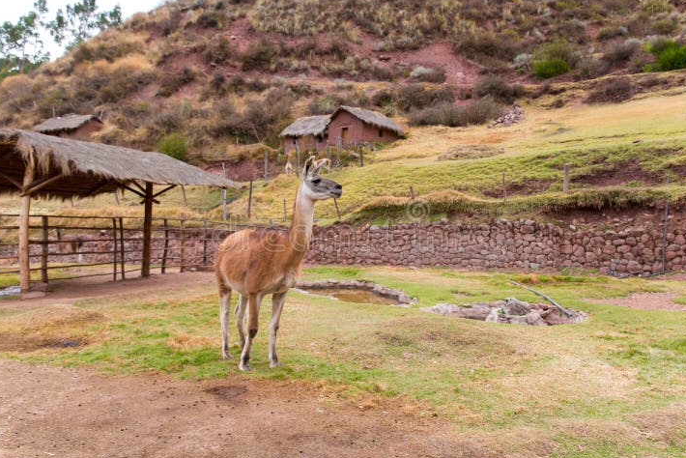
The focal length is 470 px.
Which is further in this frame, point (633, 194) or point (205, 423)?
point (633, 194)

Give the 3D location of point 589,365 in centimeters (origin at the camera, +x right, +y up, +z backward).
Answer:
(343, -190, -642)

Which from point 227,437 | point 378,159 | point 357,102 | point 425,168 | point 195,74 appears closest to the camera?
point 227,437

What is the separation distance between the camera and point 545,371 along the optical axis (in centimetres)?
613

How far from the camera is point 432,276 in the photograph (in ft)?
52.3

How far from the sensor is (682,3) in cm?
5313

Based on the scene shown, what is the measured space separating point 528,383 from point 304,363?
115 inches

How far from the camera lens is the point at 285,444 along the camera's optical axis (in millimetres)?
4187

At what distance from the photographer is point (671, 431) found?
14.6 feet

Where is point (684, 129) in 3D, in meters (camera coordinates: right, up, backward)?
(16.10, 4.67, -21.52)

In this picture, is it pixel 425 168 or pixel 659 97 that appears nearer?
pixel 425 168

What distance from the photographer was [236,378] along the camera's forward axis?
5885 mm

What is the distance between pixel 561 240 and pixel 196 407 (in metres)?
14.9

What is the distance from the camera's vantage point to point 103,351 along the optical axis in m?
6.95

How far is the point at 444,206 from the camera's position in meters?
19.5

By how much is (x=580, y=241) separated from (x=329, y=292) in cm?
906

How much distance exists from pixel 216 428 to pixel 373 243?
1582 cm

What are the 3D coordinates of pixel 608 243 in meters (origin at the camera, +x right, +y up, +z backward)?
(9.03, -0.47, -15.65)

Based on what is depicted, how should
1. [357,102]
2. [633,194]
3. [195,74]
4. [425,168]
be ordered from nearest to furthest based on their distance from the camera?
[633,194] < [425,168] < [357,102] < [195,74]

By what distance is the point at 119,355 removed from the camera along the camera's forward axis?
6.78 m

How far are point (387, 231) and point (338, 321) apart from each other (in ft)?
36.1

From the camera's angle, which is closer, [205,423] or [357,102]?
[205,423]

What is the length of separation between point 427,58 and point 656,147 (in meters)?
42.8
